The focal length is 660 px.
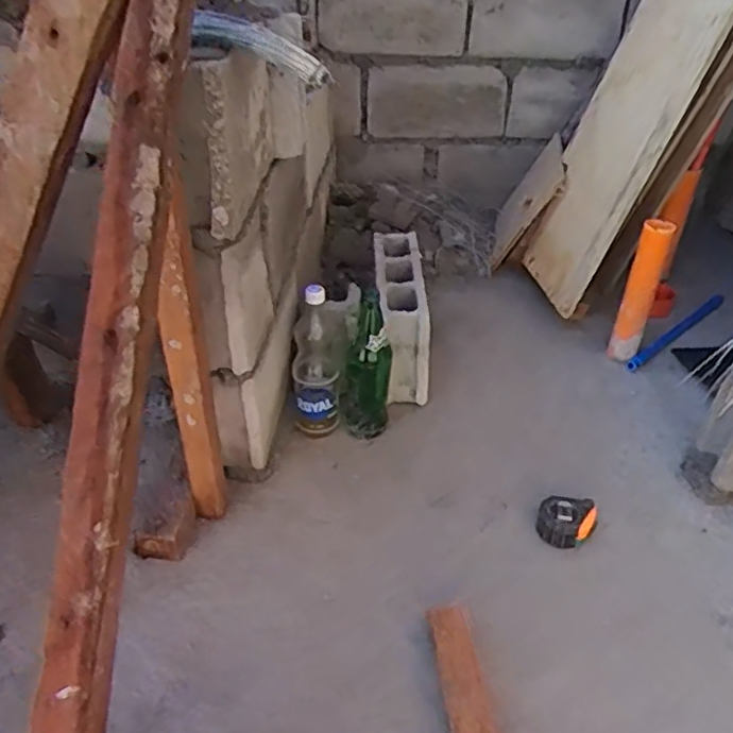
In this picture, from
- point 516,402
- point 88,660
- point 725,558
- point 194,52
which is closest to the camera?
point 88,660

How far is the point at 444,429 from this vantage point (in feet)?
4.096

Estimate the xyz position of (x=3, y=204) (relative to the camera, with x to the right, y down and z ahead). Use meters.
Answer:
(-0.431, -0.192, 0.779)

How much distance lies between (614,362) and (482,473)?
491 mm

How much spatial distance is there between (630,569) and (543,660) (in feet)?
0.737

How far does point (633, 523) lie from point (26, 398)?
3.595 feet

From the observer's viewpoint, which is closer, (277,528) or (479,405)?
(277,528)

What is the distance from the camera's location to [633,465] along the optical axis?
1163 mm

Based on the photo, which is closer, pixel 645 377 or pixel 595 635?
pixel 595 635

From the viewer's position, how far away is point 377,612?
0.902m

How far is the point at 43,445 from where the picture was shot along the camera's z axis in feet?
4.077

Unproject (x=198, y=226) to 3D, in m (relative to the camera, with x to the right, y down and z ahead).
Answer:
(-0.219, -0.182, 0.853)

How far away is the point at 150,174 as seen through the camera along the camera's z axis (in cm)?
63.1

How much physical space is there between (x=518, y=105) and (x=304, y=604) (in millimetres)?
1652

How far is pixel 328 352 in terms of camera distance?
1.240 metres

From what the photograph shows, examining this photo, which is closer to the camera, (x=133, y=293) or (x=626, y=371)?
(x=133, y=293)

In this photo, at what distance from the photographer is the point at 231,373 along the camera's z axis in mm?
969

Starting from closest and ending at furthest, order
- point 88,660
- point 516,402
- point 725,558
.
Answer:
point 88,660 < point 725,558 < point 516,402

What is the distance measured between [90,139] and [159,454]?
54.3cm

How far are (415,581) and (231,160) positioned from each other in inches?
24.78

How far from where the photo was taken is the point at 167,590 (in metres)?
0.946

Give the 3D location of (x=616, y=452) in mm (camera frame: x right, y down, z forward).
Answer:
(454, 155, 1189)

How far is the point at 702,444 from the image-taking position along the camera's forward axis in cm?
112.1
